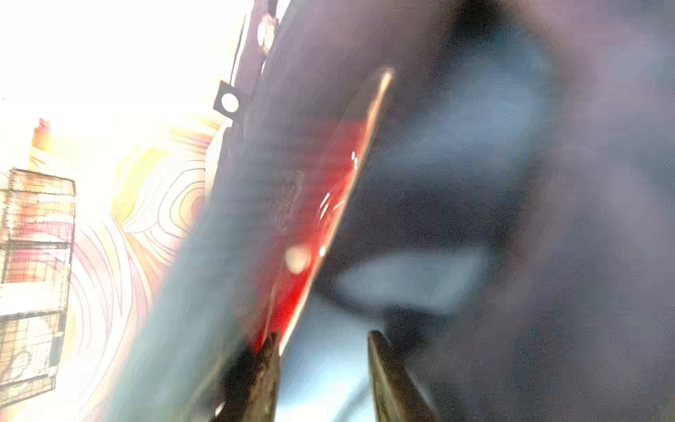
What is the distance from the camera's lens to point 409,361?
131 millimetres

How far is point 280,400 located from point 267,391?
0.227ft

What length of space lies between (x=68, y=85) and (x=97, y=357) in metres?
0.578

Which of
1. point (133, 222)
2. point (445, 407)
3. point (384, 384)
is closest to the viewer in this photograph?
point (384, 384)

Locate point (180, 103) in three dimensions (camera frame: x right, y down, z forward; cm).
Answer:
(-38.5, -26.2, 61.6)

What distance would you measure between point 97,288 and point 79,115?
16.30 inches

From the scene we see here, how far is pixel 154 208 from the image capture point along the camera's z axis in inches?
26.63

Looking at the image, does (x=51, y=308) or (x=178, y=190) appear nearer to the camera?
(x=51, y=308)

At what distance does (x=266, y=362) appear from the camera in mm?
76

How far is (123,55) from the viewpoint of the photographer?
49.3 centimetres

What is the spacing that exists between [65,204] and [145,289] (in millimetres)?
257

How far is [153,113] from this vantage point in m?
0.635

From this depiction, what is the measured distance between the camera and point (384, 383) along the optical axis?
0.250 feet

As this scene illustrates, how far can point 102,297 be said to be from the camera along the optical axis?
56.4 centimetres

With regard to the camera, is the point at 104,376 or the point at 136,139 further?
the point at 136,139

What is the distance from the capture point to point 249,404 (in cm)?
6.1

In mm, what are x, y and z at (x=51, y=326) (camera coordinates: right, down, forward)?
(-571, 222, 486)

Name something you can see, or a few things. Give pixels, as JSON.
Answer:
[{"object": "red packet", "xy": [321, 219]}]
